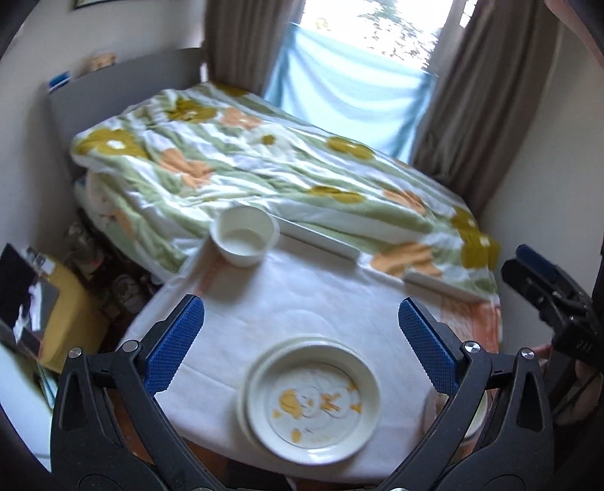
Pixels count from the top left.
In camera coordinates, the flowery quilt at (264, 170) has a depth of 34.4 inches.
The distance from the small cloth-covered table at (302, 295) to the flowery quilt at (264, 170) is 24.7 inches.
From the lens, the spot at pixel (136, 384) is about 1.8 inches away.
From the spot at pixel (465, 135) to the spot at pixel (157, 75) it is 68.8 inches.
